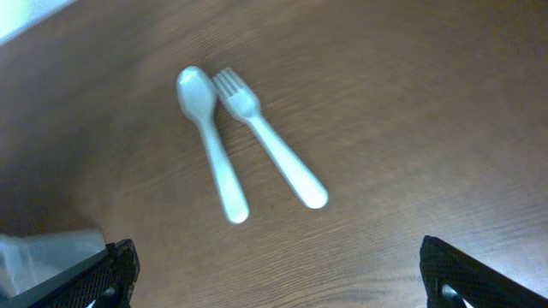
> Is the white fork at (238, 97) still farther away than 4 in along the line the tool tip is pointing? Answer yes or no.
yes
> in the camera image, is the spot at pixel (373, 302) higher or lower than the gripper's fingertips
In the camera image, the spot at pixel (373, 302) appears lower than the gripper's fingertips.
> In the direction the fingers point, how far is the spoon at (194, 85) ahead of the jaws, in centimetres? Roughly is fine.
Around 21 cm forward.
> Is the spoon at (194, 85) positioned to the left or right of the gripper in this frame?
I'd say left.
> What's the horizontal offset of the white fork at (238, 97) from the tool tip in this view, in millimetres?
Looks like 34 mm left.
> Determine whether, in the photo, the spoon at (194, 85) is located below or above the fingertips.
In the photo, the spoon at (194, 85) is above the fingertips.
